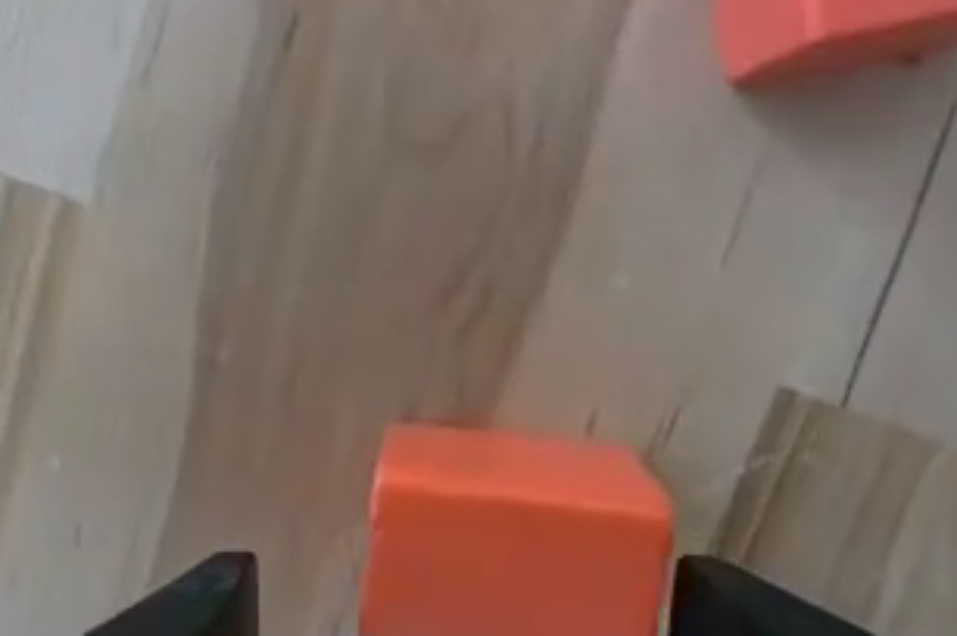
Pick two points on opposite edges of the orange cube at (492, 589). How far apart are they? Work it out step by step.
Actual size ~ 3.0 cm
Endpoints: (362, 573), (659, 611)
Size in the image = sqrt((659 - 362)**2 + (611 - 573)**2) = 299 px
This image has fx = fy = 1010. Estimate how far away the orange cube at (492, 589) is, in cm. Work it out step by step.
Depth = focal length * actual size / size in the image = 1010 * 3.0 / 299 = 10.1 cm
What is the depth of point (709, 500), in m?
0.128
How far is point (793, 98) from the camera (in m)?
0.118
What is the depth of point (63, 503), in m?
0.133
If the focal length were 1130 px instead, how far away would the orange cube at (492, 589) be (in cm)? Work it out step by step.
Depth = focal length * actual size / size in the image = 1130 * 3.0 / 299 = 11.3 cm
